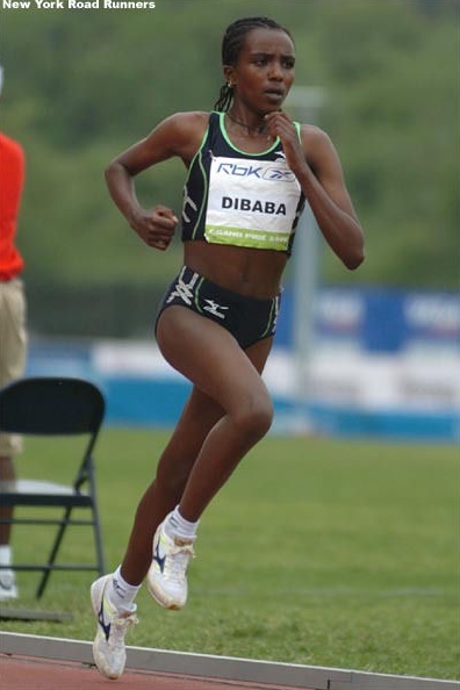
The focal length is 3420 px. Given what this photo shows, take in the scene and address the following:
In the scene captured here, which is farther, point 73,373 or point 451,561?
point 73,373

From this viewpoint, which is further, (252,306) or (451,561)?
(451,561)

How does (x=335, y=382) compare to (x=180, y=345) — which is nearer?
(x=180, y=345)

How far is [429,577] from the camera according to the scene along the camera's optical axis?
2447 cm

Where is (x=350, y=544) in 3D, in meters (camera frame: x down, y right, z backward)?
(1.71, 1.03, -29.34)

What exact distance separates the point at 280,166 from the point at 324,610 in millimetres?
7379

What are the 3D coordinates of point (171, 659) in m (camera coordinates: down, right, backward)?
(1.21, -0.23, -13.15)

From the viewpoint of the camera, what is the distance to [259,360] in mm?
12844

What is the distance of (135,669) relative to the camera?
13586mm

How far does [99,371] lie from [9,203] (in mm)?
60059

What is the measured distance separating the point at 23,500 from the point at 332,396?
198 feet

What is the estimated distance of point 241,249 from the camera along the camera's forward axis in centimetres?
1245

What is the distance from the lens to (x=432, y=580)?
24172 millimetres

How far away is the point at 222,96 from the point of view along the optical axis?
42.8ft

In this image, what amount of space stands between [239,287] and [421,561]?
14318mm

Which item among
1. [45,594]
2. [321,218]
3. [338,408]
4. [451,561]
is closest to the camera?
[321,218]

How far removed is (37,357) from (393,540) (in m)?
46.7

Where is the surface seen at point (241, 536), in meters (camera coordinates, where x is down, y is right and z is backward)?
(1.69, 0.10, -30.22)

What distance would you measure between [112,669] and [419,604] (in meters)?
7.99

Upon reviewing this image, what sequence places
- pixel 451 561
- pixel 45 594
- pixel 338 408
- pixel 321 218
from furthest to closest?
pixel 338 408, pixel 451 561, pixel 45 594, pixel 321 218

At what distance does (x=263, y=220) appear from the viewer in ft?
40.6

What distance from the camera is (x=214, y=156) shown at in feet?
40.9

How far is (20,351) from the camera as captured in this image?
63.7 ft
